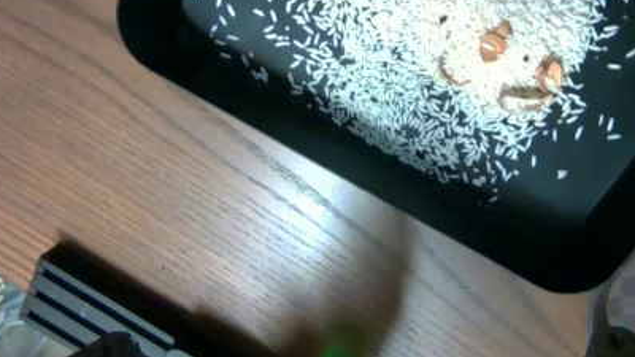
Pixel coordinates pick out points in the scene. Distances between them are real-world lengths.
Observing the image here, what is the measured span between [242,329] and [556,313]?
7.95 inches

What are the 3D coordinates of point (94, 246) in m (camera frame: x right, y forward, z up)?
(-0.150, 0.361, -0.046)

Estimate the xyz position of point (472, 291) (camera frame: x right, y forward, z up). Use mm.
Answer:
(92, 301, -67)

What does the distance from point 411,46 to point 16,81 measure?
243 mm

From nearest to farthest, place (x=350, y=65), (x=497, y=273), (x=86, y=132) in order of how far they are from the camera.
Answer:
(x=350, y=65) < (x=497, y=273) < (x=86, y=132)

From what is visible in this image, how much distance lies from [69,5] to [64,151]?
91mm

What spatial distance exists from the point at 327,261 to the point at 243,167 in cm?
7.7

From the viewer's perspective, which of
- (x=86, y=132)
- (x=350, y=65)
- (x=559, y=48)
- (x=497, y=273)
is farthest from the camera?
(x=86, y=132)

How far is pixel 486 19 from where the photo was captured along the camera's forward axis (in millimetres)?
235

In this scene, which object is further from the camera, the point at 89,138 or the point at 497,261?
the point at 89,138

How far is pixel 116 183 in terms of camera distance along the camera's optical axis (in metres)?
0.339

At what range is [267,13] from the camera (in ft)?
0.895

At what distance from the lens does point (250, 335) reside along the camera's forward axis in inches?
13.98

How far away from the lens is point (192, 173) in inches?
12.67

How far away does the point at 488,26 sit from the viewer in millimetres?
236

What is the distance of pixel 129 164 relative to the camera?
0.331 meters

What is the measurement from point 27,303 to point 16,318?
1168 mm

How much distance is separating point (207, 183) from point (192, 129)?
0.112 ft

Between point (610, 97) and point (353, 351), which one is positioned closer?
point (610, 97)

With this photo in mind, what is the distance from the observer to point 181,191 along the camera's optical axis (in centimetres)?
32.8

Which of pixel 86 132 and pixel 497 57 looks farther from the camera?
pixel 86 132

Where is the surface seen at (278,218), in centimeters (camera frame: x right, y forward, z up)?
(-2.3, 31.8, -2.4)

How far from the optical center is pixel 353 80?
0.273 m
